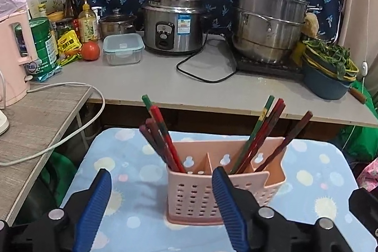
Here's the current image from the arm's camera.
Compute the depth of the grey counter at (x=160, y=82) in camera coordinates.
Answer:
0.643 metres
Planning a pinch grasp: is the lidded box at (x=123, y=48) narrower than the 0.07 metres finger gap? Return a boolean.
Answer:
False
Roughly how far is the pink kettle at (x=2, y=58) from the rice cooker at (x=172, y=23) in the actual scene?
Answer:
0.558 metres
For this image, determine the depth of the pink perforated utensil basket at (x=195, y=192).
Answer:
0.277 metres
